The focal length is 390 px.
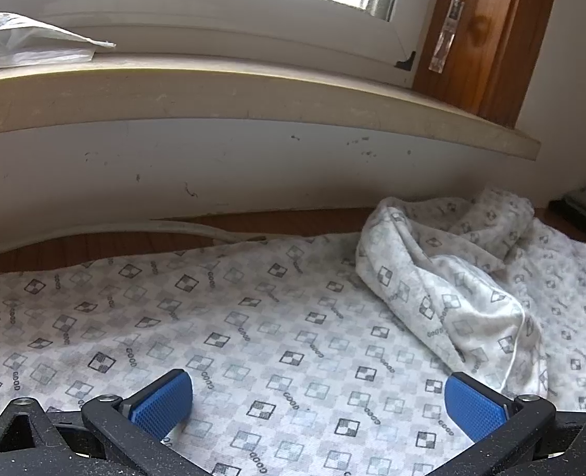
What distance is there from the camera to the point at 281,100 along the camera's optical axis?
223 millimetres

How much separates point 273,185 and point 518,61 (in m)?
0.300

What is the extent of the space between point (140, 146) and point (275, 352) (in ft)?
0.503

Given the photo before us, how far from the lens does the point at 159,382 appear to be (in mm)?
119

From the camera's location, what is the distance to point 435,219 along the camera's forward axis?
34.8 cm

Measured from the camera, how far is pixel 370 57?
1.266ft

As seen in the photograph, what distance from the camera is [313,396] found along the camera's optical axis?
15.9 centimetres

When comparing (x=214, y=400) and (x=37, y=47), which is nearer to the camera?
(x=214, y=400)

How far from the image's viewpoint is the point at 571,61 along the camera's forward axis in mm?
393

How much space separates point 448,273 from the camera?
0.233 m

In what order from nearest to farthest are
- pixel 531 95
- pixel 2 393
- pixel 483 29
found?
pixel 2 393
pixel 483 29
pixel 531 95

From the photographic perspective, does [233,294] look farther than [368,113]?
No

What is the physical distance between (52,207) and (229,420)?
17.7 cm

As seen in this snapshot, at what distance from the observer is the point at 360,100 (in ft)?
0.818

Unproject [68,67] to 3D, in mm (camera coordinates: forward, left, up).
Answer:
(167, 118, 92)

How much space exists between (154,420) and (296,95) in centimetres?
19.1

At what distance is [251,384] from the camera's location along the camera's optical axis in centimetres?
16.0

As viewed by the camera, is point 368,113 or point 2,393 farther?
point 368,113

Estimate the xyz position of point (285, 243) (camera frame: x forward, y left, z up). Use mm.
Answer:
(258, 5, -3)

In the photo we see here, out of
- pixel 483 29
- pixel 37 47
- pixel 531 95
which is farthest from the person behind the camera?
pixel 531 95

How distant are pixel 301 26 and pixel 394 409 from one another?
0.333m

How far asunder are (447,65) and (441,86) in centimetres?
2.6

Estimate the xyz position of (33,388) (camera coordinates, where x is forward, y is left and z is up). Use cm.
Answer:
(12.8, 11.1, -5.9)
